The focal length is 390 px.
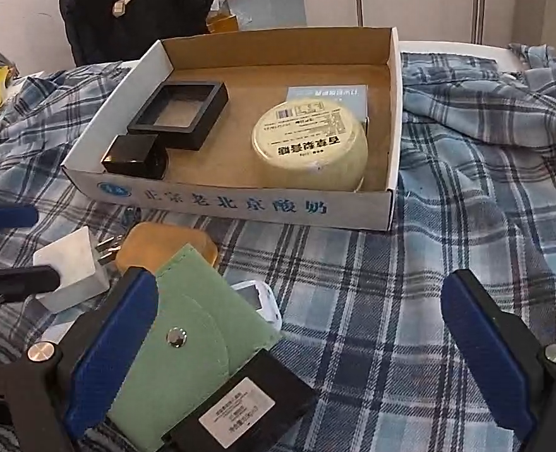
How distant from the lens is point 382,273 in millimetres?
211

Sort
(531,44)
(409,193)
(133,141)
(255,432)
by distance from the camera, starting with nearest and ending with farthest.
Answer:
(255,432) → (409,193) → (133,141) → (531,44)

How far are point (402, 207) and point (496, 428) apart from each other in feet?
0.466

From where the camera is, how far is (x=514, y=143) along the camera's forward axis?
0.237 meters

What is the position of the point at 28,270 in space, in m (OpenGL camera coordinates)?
(-0.134, -0.029, -0.179)

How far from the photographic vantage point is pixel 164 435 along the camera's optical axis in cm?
15.8

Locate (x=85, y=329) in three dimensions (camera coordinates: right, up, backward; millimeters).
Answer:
(-46, -26, -84)

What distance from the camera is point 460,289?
0.098m

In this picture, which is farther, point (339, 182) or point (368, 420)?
point (339, 182)

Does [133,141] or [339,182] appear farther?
[133,141]

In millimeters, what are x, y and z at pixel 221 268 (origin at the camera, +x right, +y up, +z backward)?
(-34, -26, -232)

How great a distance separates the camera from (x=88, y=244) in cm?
23.1

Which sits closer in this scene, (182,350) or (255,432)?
(255,432)

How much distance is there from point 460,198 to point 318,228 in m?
0.092

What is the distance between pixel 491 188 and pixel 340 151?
0.362 feet

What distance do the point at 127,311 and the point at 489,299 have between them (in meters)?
0.094

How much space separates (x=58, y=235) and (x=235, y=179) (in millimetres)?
147

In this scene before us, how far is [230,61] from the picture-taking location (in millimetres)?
355

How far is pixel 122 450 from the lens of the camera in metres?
0.151

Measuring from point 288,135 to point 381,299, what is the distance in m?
0.107

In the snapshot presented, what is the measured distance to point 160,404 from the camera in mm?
166

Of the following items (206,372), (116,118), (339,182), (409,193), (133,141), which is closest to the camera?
(206,372)

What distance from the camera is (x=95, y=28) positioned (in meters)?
1.272
